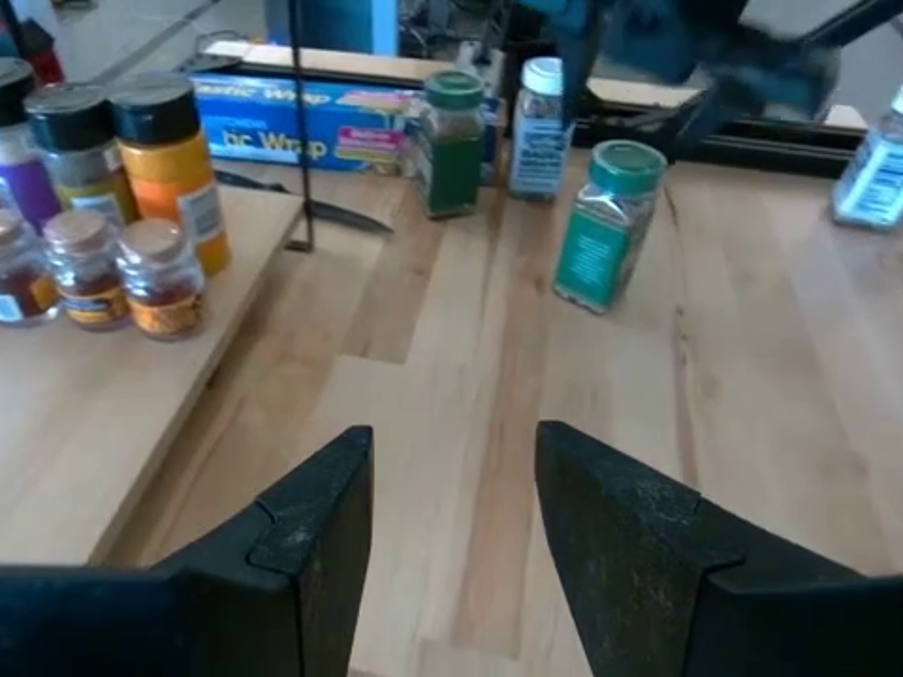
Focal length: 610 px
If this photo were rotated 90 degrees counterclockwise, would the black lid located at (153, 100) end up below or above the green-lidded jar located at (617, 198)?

below

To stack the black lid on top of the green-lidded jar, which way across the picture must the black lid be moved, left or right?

right

